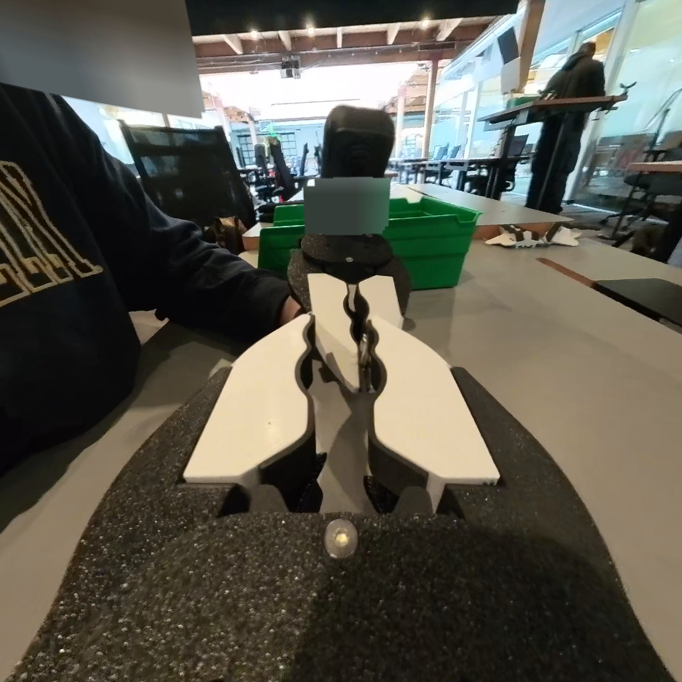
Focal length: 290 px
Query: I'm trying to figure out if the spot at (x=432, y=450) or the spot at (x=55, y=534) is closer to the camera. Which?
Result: The spot at (x=432, y=450).
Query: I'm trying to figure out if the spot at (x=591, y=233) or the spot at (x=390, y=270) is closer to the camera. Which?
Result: The spot at (x=390, y=270).
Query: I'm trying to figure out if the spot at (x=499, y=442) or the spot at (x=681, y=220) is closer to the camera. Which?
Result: The spot at (x=499, y=442).
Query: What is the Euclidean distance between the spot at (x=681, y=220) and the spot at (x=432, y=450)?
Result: 261.2 cm.
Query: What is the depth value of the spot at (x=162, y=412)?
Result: 23.8 cm.
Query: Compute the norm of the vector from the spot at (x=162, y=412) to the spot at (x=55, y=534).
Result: 9.3 cm.
